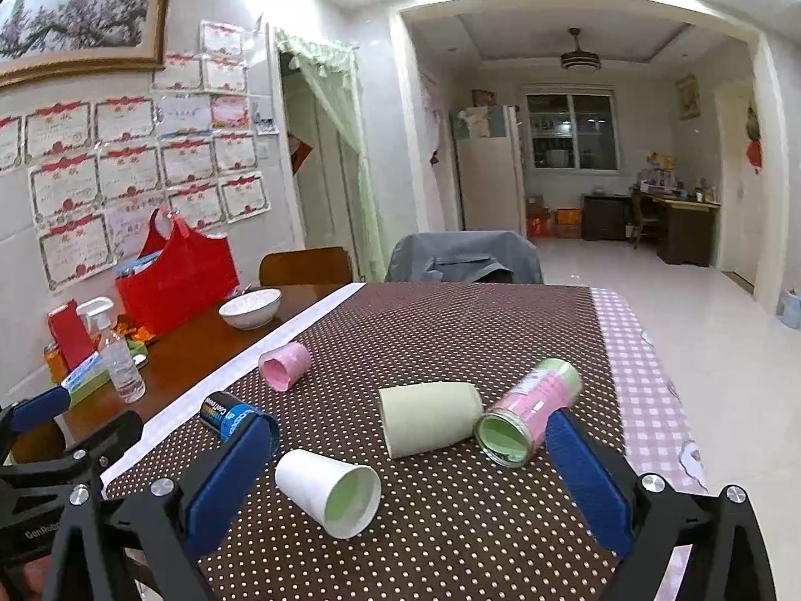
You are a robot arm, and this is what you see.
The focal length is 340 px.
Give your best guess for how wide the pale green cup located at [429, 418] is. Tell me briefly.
Around 73 millimeters, I'd say.
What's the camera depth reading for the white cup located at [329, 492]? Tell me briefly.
Roughly 245 millimeters from the viewpoint.
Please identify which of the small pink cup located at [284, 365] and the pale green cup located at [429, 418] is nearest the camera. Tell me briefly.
The pale green cup is closest.
